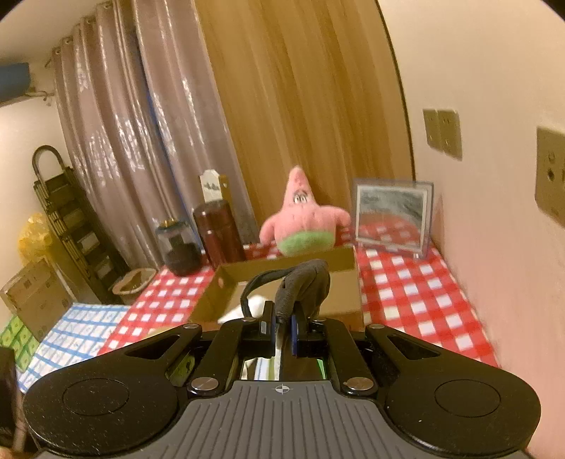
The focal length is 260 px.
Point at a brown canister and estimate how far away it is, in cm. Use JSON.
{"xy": [214, 220], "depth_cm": 68.9}
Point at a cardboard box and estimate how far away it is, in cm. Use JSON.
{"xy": [342, 305], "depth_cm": 51.2}
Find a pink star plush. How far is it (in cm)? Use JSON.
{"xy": [303, 227], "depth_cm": 64.6}
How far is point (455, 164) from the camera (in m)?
0.405
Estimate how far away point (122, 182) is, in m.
1.747
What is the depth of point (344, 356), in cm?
7.4
